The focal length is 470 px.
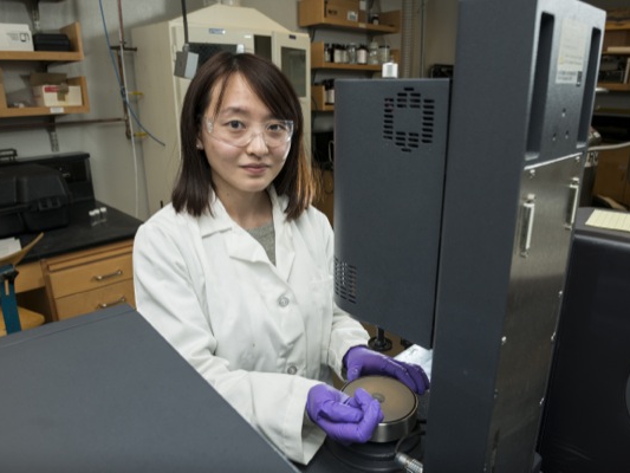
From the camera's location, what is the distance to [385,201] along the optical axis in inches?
23.3

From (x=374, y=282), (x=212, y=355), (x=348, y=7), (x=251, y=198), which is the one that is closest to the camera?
(x=374, y=282)

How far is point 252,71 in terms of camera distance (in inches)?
41.7

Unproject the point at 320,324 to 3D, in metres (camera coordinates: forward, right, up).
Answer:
(1.20, 0.02, -0.22)

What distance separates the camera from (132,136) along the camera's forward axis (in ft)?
9.50

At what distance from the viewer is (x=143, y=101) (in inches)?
109

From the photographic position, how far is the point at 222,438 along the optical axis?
0.35 m

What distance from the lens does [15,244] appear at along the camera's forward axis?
199 cm

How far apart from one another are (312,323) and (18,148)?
220 centimetres

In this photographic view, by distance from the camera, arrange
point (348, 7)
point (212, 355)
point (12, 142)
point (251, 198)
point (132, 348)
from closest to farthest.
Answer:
point (132, 348) → point (212, 355) → point (251, 198) → point (12, 142) → point (348, 7)

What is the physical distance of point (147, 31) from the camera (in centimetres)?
257

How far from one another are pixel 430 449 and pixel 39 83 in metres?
2.62

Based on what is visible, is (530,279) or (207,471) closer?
(207,471)

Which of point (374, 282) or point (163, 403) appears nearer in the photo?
point (163, 403)

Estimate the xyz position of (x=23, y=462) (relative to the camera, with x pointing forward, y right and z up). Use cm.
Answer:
(32, -20, -15)

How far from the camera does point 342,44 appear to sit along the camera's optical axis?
389 centimetres

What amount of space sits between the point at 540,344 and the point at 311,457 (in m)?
0.41

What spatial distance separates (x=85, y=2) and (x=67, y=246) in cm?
147

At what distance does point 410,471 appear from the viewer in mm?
639

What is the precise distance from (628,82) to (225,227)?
4.58m

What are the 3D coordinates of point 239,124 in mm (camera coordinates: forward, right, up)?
(1064, -169, 250)

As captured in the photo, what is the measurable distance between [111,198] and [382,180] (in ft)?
8.93

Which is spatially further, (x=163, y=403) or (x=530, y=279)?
(x=530, y=279)
